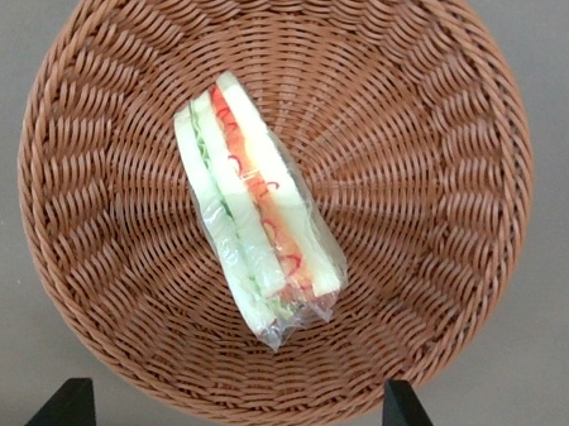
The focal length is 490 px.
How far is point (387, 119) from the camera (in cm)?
30.6
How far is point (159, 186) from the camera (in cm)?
31.6
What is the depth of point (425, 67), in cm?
28.7
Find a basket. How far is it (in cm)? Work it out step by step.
Pixel: (383, 84)
Edge pixels: (19, 174), (530, 174)
Apparent size = 530 − 19 = 511 px
Real size ≈ 28.7 cm
Depth = focal length × real size / apparent size = 490 × 28.7 / 511 = 27.5 cm
